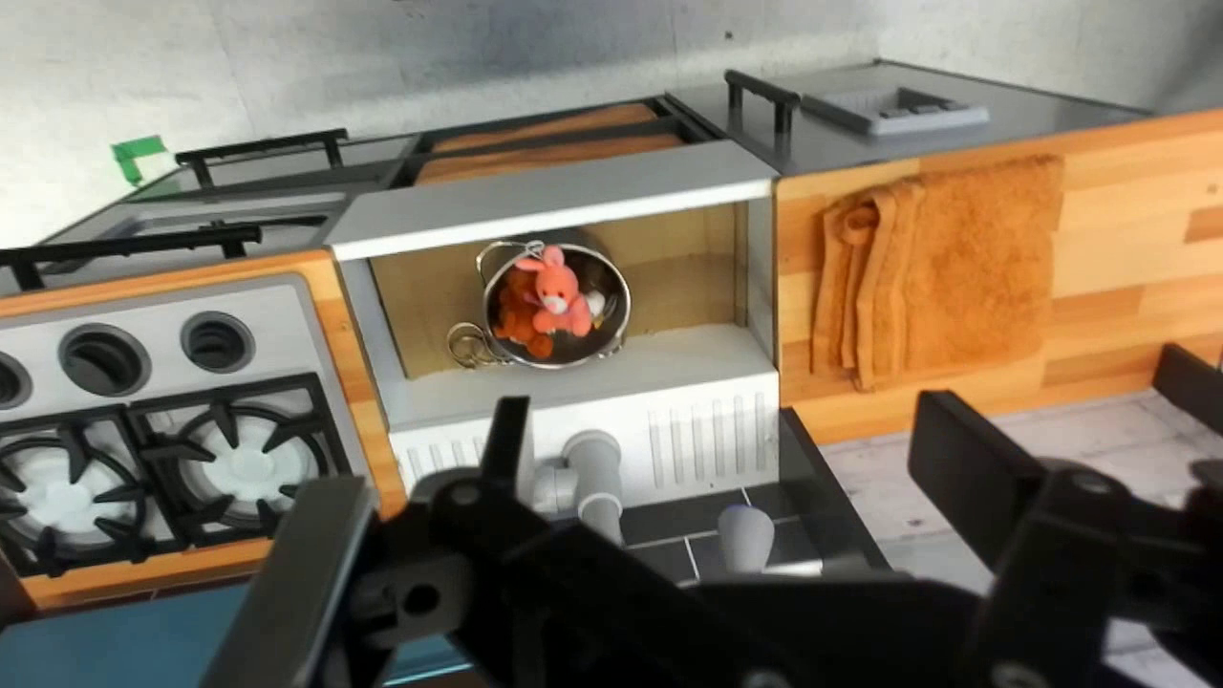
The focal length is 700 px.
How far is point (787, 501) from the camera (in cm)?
60.3
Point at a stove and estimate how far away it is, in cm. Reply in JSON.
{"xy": [276, 326], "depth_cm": 49.7}
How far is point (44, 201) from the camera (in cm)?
100.8
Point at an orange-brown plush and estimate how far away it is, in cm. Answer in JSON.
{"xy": [516, 310], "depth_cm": 58.7}
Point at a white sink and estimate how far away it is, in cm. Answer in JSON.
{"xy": [668, 364], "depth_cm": 61.8}
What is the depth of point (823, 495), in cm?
52.0
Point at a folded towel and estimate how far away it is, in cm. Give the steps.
Pixel: (984, 268)
Edges: (813, 296), (1053, 257)
Size in the image = √((1053 − 813)² + (296 − 257)²) = 243 px
Real size ≈ 18.4 cm
Depth = focal length × real size / size in the image = 700 × 18.4 / 243 = 53.0 cm
